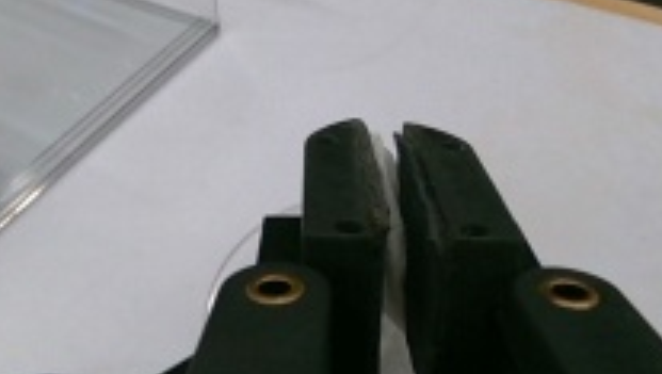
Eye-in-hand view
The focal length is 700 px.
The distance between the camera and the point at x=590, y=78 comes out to 35.4cm.
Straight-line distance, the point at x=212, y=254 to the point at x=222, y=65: 12.1cm.
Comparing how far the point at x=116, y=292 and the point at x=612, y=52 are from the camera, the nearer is the point at x=116, y=292.
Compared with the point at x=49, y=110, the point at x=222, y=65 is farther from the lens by 7.6cm.
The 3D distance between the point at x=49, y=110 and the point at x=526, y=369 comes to 25.2cm.
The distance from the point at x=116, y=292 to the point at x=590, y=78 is 25.1cm.
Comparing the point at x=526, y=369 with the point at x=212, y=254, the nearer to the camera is the point at x=526, y=369.
